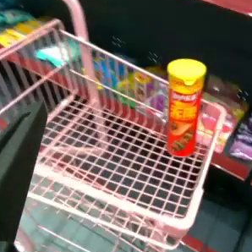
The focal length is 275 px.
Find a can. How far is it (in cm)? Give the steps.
Position in the image: (186, 106)
Edges: (168, 107), (200, 107)
Size in pixels = 200 - 168 = 32 px
Actual size ≈ 6.2 cm
Distance = focal length * actual size / size in pixels = 275 * 6.2 / 32 = 53.3 cm
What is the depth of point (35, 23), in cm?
113.9
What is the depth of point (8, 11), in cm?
117.8
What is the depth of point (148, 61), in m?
1.081
